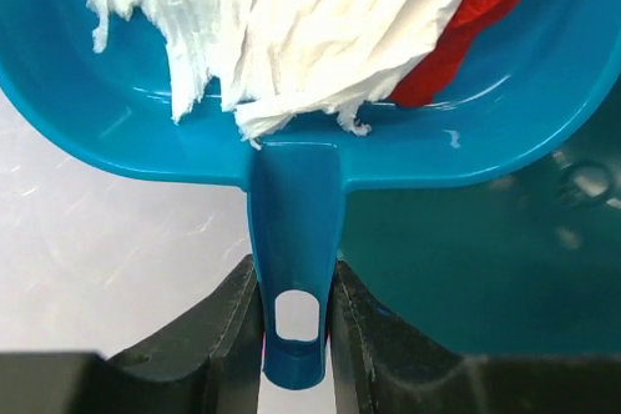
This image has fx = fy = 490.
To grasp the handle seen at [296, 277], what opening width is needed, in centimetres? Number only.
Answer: 1.9
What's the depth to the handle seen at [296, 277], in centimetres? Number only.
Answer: 12.3
